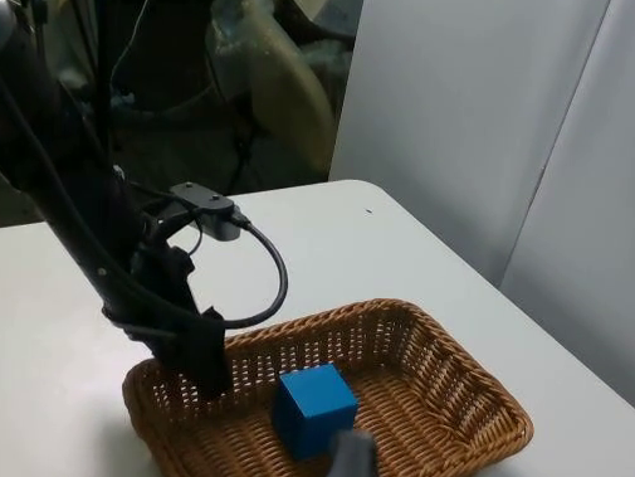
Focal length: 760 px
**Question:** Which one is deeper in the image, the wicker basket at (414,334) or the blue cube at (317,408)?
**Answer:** The wicker basket is more distant.

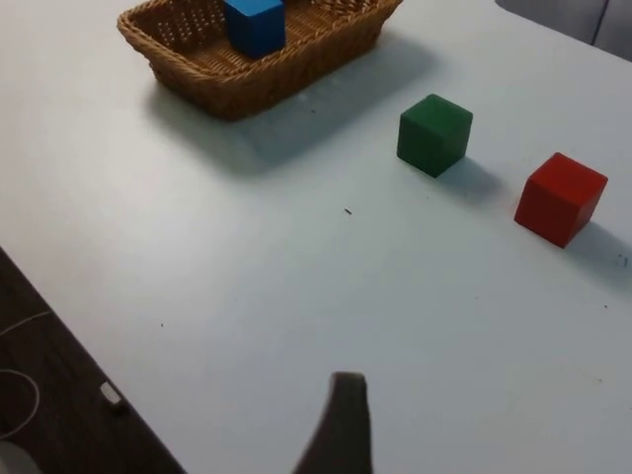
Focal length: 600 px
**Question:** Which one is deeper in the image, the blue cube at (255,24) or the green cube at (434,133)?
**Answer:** The blue cube is more distant.

